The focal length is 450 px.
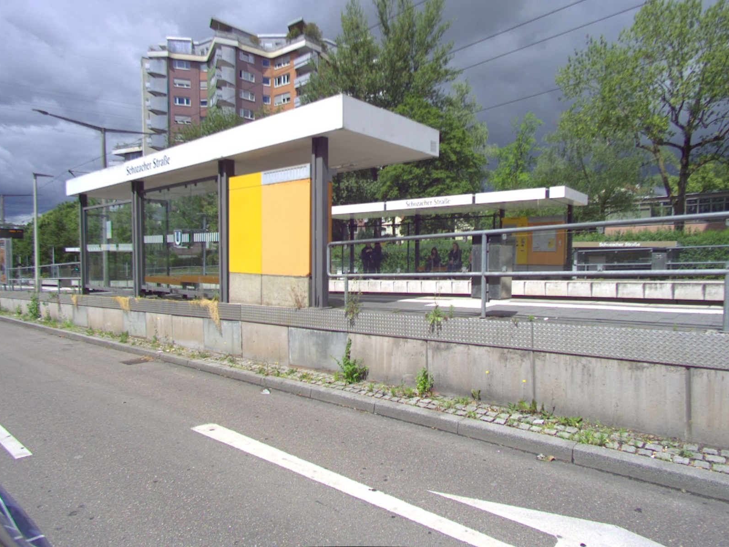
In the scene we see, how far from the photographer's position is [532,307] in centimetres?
548

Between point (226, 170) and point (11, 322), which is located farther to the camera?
point (11, 322)

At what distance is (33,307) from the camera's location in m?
15.0

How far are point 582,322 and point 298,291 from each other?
12.3 ft

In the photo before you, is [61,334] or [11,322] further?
[11,322]

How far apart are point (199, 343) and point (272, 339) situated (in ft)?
7.10

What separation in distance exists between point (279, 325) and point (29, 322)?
40.0 feet

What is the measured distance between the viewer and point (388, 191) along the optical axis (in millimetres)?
34944

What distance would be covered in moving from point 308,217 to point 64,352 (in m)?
6.35

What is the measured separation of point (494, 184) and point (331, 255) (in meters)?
59.5

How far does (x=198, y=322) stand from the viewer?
830 centimetres

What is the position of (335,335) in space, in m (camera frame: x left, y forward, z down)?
(0.39, 5.99, 0.80)

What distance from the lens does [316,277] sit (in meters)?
6.28

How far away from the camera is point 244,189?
7261 mm

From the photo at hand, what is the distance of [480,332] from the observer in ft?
15.1

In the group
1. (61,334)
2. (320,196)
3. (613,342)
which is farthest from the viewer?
(61,334)

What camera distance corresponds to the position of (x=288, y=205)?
6.58 m

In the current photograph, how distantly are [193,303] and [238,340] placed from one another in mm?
1423

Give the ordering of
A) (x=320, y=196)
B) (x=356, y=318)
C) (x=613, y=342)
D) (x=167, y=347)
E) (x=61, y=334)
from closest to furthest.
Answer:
(x=613, y=342), (x=356, y=318), (x=320, y=196), (x=167, y=347), (x=61, y=334)

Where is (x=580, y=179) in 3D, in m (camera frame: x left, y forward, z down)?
(-16.18, 34.30, -6.82)

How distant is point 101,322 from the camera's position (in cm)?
1139

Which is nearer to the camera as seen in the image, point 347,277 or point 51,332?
point 347,277

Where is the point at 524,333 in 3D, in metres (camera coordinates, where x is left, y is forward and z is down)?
(-1.51, 4.34, 0.56)
